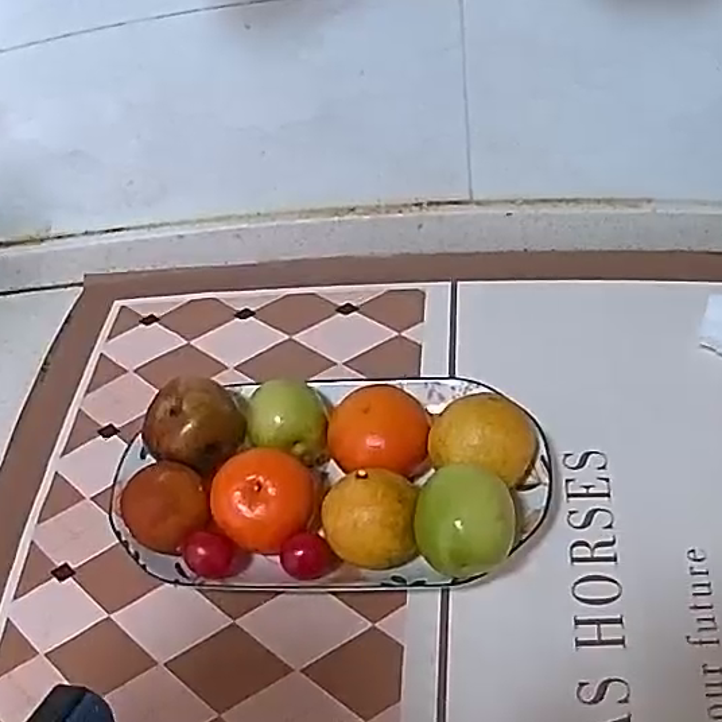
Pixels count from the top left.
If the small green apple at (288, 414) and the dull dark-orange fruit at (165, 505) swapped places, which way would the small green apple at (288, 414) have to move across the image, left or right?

left

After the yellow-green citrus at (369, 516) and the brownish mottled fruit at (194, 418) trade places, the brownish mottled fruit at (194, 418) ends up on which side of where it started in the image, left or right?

right

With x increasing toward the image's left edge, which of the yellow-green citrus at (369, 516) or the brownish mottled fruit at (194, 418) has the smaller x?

the yellow-green citrus

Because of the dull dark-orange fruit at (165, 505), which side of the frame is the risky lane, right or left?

left

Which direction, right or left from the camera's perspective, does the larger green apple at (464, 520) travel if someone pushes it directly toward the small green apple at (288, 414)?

left

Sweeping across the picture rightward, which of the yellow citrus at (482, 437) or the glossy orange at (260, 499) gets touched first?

the glossy orange

